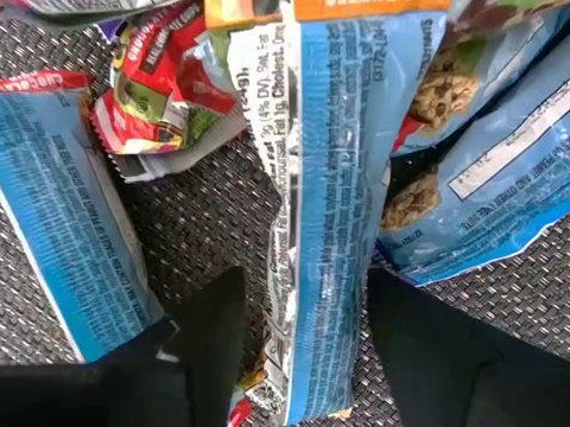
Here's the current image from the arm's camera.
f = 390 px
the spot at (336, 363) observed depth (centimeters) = 9
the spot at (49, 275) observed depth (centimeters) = 9
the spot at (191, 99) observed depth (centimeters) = 10
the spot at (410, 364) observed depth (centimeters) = 8
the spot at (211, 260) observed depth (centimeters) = 12
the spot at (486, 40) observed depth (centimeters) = 8
